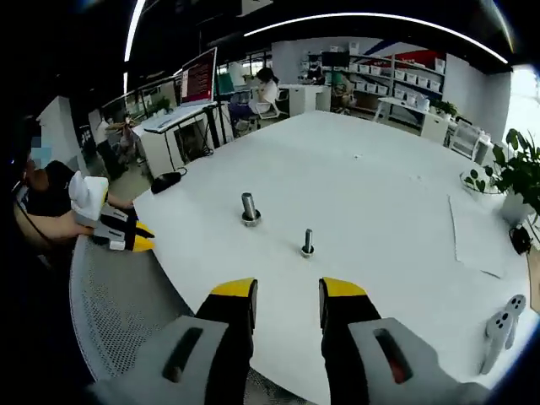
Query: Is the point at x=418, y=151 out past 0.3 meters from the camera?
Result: yes
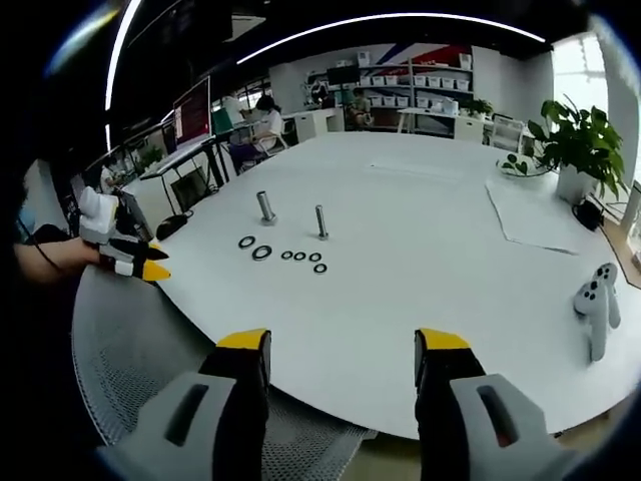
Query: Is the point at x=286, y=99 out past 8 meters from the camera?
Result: no
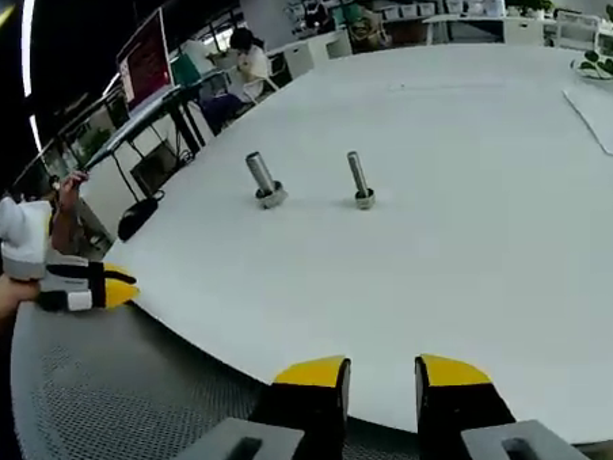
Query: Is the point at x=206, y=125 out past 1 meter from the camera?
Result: yes
